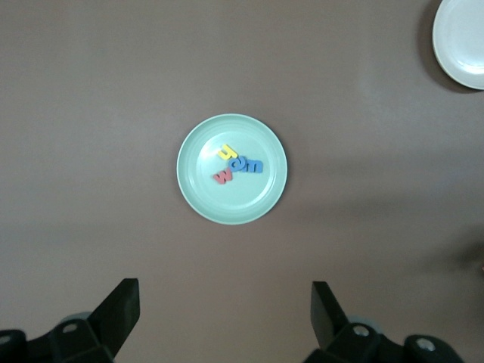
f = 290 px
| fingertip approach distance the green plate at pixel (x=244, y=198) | 39.0 cm |
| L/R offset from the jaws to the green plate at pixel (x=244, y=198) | right by 1.0 cm |
